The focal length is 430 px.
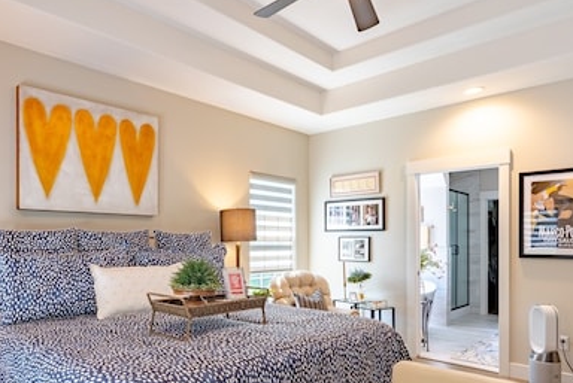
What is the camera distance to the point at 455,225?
780 centimetres

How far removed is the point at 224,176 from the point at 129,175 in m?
1.21

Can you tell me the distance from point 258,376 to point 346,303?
3.35 m

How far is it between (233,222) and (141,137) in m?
1.21

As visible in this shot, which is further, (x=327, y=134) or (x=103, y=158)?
(x=327, y=134)

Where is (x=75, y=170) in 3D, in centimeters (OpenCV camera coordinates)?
(-168, -17, 322)

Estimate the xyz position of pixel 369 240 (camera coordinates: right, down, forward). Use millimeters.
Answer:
(947, 608, 5221)

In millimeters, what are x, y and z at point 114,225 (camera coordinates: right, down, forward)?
(-1498, 298, 3507)

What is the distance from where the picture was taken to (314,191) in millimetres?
5748

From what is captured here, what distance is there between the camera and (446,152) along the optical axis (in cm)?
477

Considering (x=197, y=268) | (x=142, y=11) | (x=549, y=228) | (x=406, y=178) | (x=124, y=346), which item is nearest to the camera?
(x=124, y=346)

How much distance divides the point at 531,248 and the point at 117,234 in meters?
3.70

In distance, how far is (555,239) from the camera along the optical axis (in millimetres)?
4161

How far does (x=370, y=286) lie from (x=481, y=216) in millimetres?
3537

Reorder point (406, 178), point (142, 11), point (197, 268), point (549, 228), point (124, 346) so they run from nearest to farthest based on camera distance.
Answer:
point (124, 346) < point (197, 268) < point (142, 11) < point (549, 228) < point (406, 178)

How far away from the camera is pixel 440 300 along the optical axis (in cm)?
709

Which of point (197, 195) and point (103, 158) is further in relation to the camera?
point (197, 195)

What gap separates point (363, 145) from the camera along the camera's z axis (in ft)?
17.6

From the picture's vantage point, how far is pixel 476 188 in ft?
25.9

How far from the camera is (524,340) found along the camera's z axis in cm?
421

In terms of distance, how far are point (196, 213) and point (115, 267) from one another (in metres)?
1.59

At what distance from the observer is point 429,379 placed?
2.03 meters

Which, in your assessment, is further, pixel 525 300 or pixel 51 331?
pixel 525 300
